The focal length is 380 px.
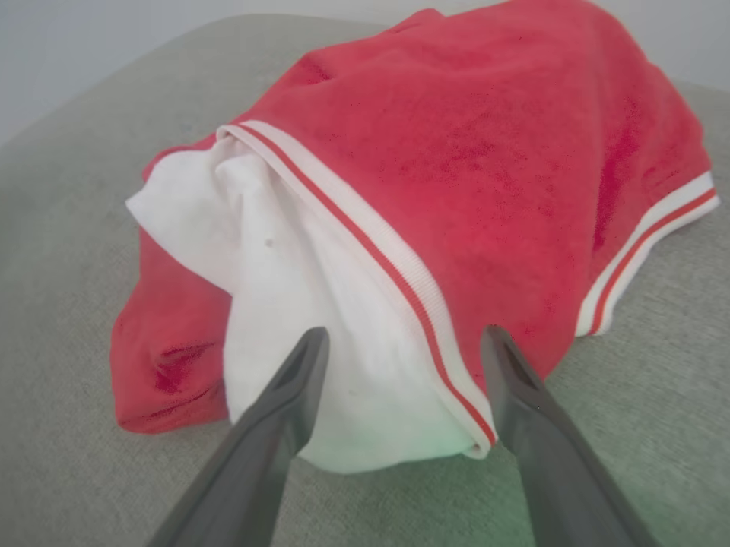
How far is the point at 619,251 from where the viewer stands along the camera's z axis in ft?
0.509

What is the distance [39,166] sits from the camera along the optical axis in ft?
1.141

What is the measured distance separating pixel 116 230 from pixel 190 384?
0.156 meters

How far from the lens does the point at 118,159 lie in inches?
12.21

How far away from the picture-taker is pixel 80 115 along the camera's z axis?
1.278ft

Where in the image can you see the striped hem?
[426,316]

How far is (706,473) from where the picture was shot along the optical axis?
0.363 feet

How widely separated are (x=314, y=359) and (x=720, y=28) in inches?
18.18

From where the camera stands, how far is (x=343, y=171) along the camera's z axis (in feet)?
0.440

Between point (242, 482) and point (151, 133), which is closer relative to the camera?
point (242, 482)

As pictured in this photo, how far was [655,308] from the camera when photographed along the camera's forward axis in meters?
0.144

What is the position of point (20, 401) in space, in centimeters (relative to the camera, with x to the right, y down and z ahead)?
(-18.7, 7.0, 21.2)

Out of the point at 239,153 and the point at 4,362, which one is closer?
the point at 239,153

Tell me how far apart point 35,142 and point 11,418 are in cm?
30.2

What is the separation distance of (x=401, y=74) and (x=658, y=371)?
0.148 metres

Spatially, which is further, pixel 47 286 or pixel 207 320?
pixel 47 286

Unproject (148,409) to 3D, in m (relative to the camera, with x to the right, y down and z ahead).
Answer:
(-0.085, 0.054, 0.155)

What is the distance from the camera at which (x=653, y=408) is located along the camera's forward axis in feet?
0.409
